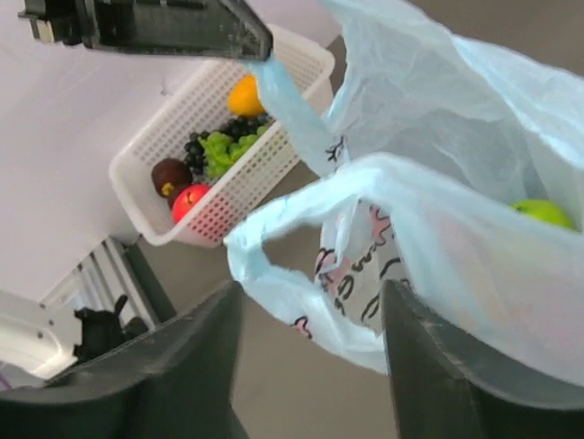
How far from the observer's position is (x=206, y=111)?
80.6 cm

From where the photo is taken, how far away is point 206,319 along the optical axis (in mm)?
108

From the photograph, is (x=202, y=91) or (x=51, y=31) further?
(x=202, y=91)

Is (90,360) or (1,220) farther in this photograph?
(1,220)

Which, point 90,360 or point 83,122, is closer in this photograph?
point 90,360

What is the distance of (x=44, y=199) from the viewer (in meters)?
0.776

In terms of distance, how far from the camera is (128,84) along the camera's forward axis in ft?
2.472

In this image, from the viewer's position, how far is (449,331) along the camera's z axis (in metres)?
0.099

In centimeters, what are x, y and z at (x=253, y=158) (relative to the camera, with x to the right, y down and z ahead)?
(-4.9, -8.0, 62.3)

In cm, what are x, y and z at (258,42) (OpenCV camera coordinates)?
(-1.6, -8.6, 22.9)

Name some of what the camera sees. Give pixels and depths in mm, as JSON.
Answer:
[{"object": "dark plum", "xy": [170, 177], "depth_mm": 764}, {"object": "orange", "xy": [245, 95], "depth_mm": 763}, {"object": "red apple", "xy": [192, 201], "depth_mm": 670}]

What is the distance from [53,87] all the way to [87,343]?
387mm

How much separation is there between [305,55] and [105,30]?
482 mm

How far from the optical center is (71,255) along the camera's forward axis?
0.848 meters

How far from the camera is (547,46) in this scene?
22.93 inches

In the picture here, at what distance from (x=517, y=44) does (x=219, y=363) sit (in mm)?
650

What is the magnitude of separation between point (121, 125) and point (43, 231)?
0.221 m

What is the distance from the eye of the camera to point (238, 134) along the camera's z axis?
2.490ft
